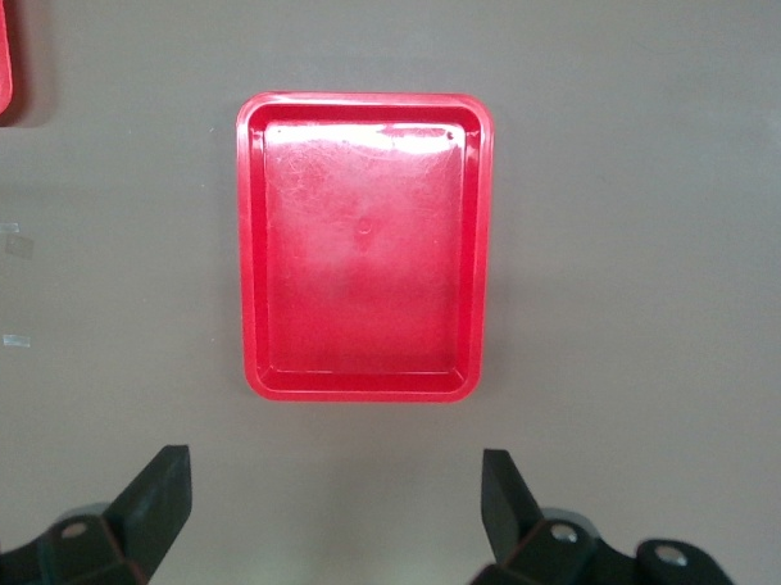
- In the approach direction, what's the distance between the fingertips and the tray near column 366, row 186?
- about 0.39 m
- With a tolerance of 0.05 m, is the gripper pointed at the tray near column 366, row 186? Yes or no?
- no
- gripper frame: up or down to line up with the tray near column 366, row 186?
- up
